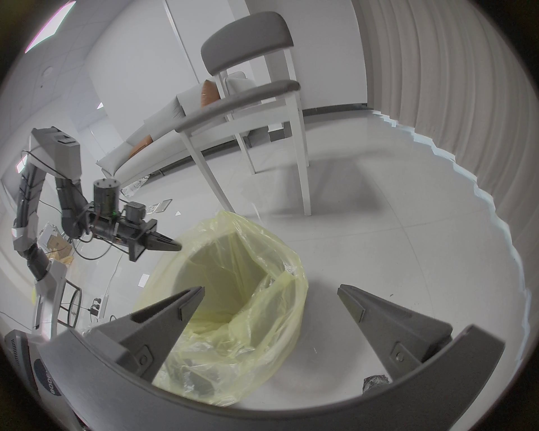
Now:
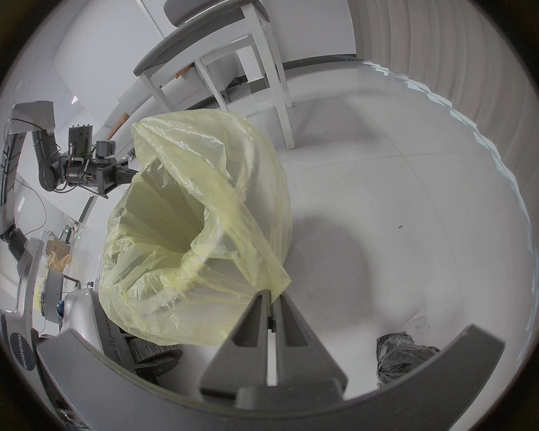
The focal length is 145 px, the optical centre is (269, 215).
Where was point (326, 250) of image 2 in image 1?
[331, 312]
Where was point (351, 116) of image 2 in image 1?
[361, 183]
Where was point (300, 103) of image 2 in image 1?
[316, 163]
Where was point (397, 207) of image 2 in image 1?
[390, 278]
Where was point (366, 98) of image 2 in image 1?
[375, 160]
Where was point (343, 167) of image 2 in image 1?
[350, 240]
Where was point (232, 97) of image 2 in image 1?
[253, 142]
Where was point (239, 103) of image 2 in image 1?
[259, 150]
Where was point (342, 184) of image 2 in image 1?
[348, 256]
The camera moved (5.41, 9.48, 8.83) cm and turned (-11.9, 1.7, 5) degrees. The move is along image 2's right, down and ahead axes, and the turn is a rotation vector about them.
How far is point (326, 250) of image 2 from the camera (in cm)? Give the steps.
Same point in image 1: (331, 312)
Lens distortion: too large to triangulate
Depth ≈ 27.6 cm
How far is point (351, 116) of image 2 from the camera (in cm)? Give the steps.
Same point in image 1: (361, 183)
Lens distortion: too large to triangulate
Depth ≈ 45.9 cm
